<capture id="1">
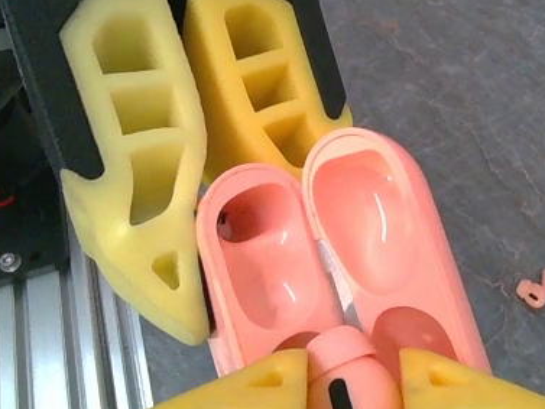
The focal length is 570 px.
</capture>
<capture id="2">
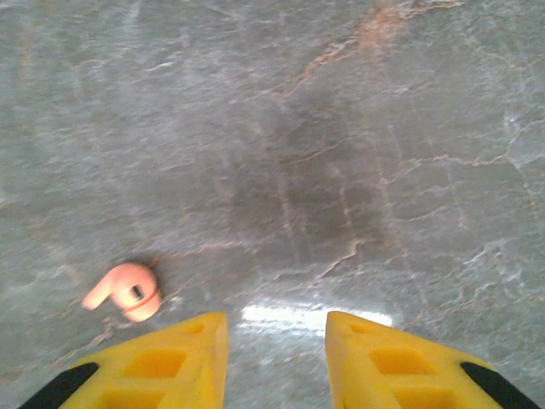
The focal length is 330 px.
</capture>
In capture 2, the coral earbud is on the left.
